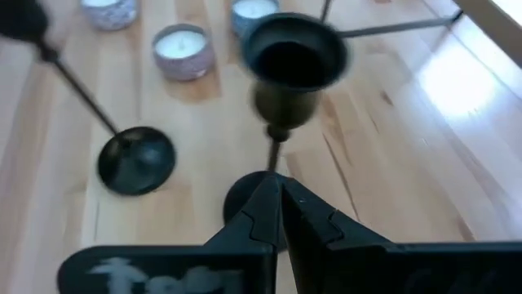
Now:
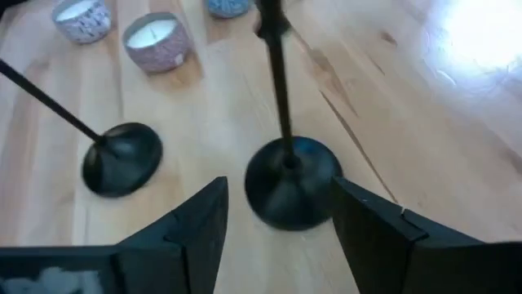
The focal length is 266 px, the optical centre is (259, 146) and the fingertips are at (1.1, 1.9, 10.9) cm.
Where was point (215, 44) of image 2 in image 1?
[235, 65]
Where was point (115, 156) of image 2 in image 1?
[134, 157]
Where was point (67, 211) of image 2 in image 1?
[77, 202]
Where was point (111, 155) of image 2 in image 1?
[130, 156]
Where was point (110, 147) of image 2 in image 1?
[131, 149]
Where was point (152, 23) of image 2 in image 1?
[180, 32]
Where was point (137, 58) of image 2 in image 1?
[162, 65]
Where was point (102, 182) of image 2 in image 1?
[115, 179]
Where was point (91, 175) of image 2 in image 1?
[106, 170]
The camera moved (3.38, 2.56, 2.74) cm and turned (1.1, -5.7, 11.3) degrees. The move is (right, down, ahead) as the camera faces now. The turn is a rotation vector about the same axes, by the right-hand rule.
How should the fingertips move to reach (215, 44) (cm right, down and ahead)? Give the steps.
In image 1: (235, 65)
Lens distortion: small
Corrected for the turn = (235, 65) rotated by (-1.1, 5.7, -11.3) degrees = (247, 75)
Disparity in x = 247 - 215 = 32 px
Pixels from centre = 247 - 259 = -12 px
Depth = (focal length · move right - pixels from centre · move ahead) / disparity = (266 · 3.38 - (-12) · 2.74) / 32 = (899.08 - (-32.88)) / 32 = 931.96 / 32 = 29.1 cm
Right of the camera = (x - centre x) · depth / focal length = (215 - 259) · 29.1 / 266 = -4.8 cm
Down from the camera = (y - centre y) · depth / focal length = (44 - 146) · 29.1 / 266 = -11.2 cm
From the fingertips = (right, down, depth) - fingertips = (-4.8, -11.2, 29.1) - (1.1, 1.9, 10.9) = (-5.9, -13.1, 18.2) cm
Between the fingers? no
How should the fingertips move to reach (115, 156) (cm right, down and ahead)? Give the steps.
In image 1: (134, 157)
Lens distortion: small
Corrected for the turn = (134, 157) rotated by (-1.1, 5.7, -11.3) degrees = (169, 182)
Disparity in x = 169 - 115 = 54 px
Pixels from centre = 169 - 259 = -90 px
Depth = (focal length · move right - pixels from centre · move ahead) / disparity = (266 · 3.38 - (-90) · 2.74) / 54 = (899.08 - (-246.6)) / 54 = 1145.68 / 54 = 21.2 cm
Right of the camera = (x - centre x) · depth / focal length = (115 - 259) · 21.2 / 266 = -11.5 cm
Down from the camera = (y - centre y) · depth / focal length = (156 - 146) · 21.2 / 266 = 0.8 cm
From the fingertips = (right, down, depth) - fingertips = (-11.5, 0.8, 21.2) - (1.1, 1.9, 10.9) = (-12.6, -1.1, 10.3) cm
Between the fingers? no
